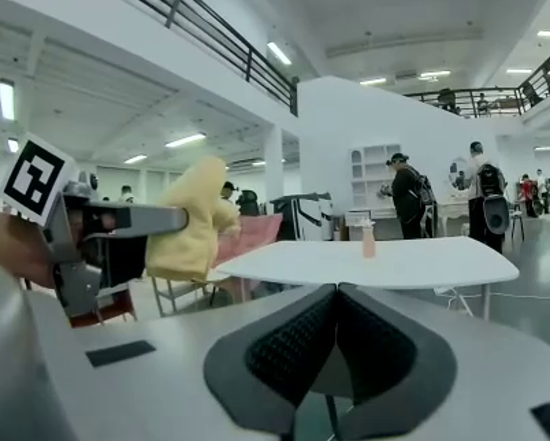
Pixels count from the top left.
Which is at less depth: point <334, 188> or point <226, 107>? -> point <226, 107>
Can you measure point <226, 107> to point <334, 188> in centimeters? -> about 244 cm
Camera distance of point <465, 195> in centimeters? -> about 264 cm
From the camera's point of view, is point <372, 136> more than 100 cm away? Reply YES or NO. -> YES
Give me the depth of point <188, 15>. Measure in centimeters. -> about 201 cm
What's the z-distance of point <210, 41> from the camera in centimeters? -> about 245 cm
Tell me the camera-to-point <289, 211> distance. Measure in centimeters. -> about 314 cm
